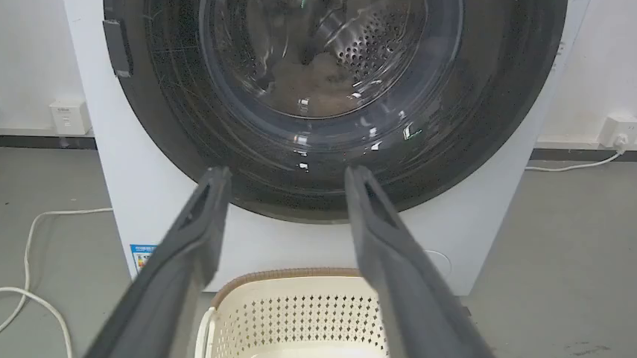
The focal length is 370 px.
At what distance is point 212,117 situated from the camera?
1.487 ft

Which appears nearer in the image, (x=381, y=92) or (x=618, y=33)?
(x=381, y=92)

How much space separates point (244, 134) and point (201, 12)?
159mm

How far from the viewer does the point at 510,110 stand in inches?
17.00

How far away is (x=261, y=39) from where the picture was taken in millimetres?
453

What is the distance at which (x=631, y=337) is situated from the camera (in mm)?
691

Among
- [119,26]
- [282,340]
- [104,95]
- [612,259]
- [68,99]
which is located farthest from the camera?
[68,99]

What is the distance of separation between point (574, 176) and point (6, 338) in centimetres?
145.1

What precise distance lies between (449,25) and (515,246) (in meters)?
0.622

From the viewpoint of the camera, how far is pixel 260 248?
0.600 metres

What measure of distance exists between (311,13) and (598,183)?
3.626 ft

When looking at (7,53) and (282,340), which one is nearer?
(282,340)

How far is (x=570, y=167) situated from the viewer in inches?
46.56

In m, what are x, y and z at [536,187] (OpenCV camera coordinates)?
(0.621, 0.025, 1.080)

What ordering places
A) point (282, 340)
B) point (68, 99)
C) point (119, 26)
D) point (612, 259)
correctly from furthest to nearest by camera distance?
point (68, 99) → point (612, 259) → point (282, 340) → point (119, 26)

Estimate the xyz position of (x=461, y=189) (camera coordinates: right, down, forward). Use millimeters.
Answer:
(211, 16, 558)

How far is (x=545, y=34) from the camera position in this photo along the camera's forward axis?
38.7 cm

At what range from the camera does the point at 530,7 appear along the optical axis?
0.377m

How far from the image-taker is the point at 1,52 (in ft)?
3.016

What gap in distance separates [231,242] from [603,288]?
762 millimetres

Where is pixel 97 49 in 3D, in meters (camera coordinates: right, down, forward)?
(-0.263, -0.154, 0.404)

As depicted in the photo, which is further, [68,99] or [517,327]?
[68,99]

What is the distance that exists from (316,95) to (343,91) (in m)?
0.038
